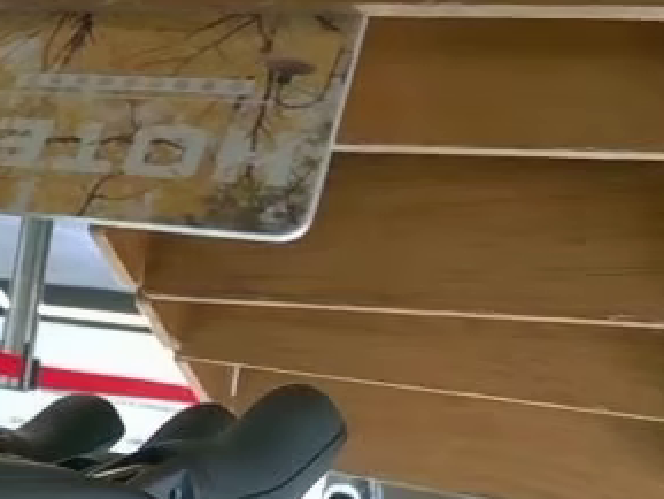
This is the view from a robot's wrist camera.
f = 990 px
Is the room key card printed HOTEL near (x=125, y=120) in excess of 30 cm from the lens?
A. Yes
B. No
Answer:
B. No
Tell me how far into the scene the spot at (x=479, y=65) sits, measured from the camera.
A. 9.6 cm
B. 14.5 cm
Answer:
B. 14.5 cm
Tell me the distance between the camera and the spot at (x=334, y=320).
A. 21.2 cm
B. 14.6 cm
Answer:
A. 21.2 cm
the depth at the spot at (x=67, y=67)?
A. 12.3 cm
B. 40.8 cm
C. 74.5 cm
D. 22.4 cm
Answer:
A. 12.3 cm
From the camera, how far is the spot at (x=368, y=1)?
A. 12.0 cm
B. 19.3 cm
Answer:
A. 12.0 cm
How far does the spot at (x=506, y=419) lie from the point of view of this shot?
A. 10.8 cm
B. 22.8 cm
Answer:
B. 22.8 cm
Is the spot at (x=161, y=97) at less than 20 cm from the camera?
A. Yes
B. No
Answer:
A. Yes
